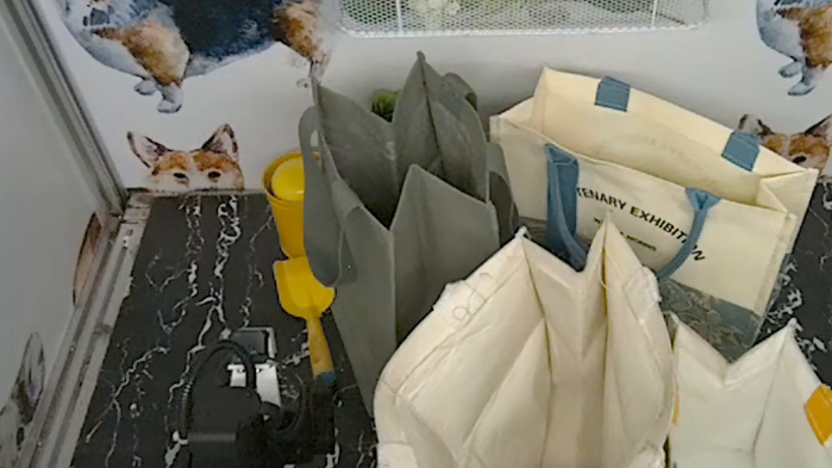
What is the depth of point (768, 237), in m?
0.91
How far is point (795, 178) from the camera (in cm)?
92.7
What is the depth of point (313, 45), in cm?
110.5
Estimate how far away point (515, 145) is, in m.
0.98
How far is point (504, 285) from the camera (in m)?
0.81
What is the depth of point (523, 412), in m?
0.93
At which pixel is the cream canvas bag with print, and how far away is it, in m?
(526, 405), 0.931 m
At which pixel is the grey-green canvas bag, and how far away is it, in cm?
(406, 189), 85.2 cm
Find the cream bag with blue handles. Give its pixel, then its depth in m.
(712, 208), 0.904 m
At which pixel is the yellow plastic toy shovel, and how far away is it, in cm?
(307, 292), 112.3 cm
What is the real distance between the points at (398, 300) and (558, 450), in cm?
25.5
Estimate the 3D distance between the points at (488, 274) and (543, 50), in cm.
43.0
